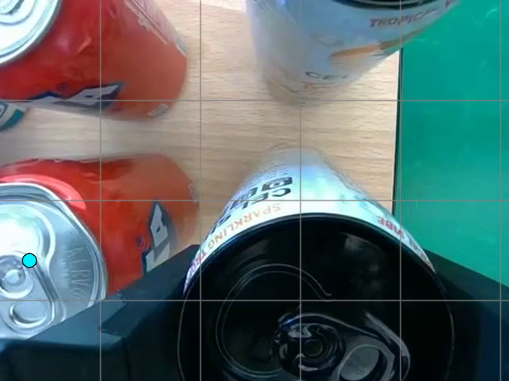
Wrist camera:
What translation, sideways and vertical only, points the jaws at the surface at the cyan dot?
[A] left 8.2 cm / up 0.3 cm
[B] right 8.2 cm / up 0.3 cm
[A]
